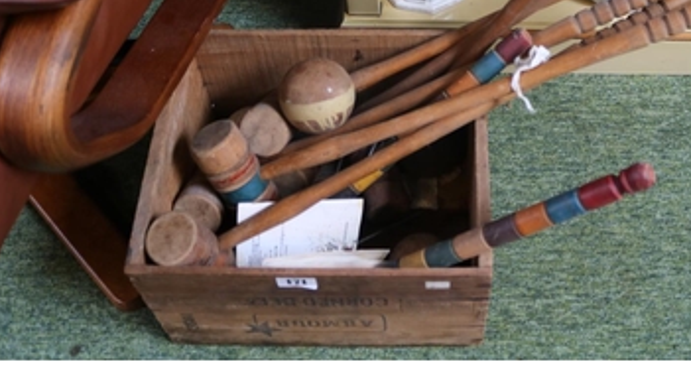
I'd like to know the width of the wooden crate. Measure in meters. No need to be exact. Just the number. Answer: 0.4
In this picture, how far from the camera is the wooden ball in meters? No need to be exact. Just the number. Answer: 1.7
Distance of the wooden crate from the lens in meters? No need to be exact. Just the number. Answer: 1.6
how wide the wooden ball is in meters? No need to be exact. Just the number. Answer: 0.1
